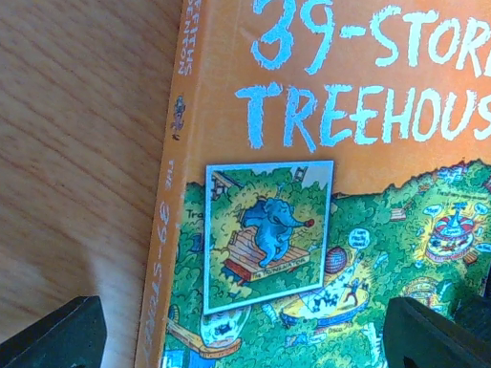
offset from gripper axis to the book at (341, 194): 2.7 cm to the right and 2.4 cm up
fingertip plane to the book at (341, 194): 2.3 cm
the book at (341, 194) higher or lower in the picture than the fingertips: higher
